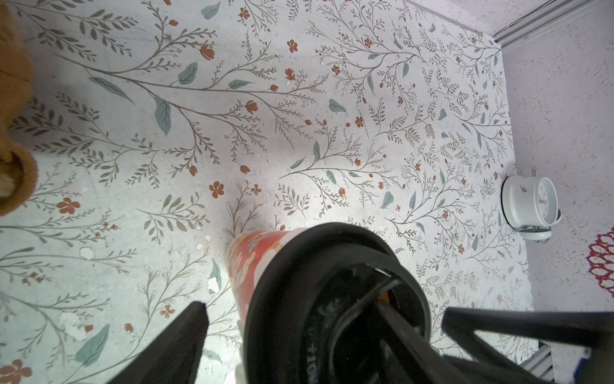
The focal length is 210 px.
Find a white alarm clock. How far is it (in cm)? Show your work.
Location: (532, 206)
Opposite edges: (530, 177), (530, 239)
Apparent size = 239 - 177 = 62 px
Actual size ≈ 12.6 cm
Depth = focal length · actual size / apparent size = 210 · 12.6 / 62 = 42.7 cm
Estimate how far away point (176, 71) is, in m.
0.216
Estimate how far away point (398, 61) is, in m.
0.335
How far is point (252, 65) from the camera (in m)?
0.246
